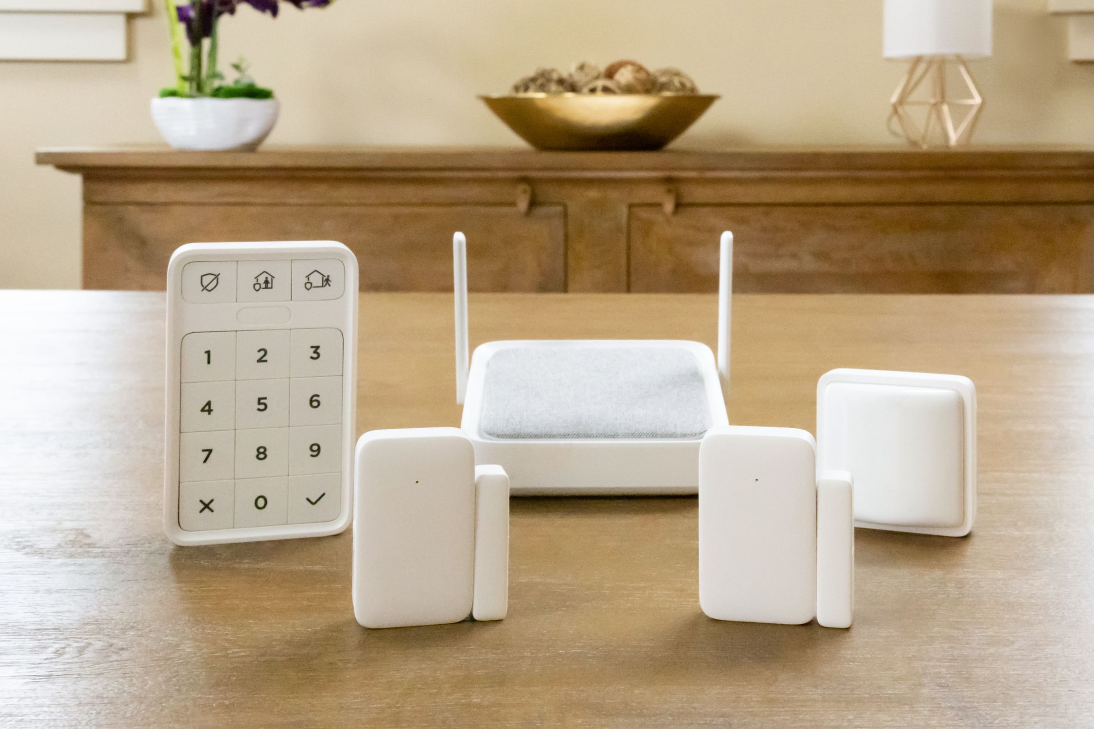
Counting whichever dimension is longest, which is bigger, the cabinet door panel @ (x=359, y=228) or the decorative woven ball @ (x=544, y=83)?
The cabinet door panel.
Going by actual dimensions, which is the bigger object here, the white ceramic planter or the brass decorative bowl?
The brass decorative bowl.
Please report the distance between the lens and the cabinet door panel @ (x=359, y=228).
2.06 m.
What is the distance between the camera and the white ceramic planter?
2.04 m.
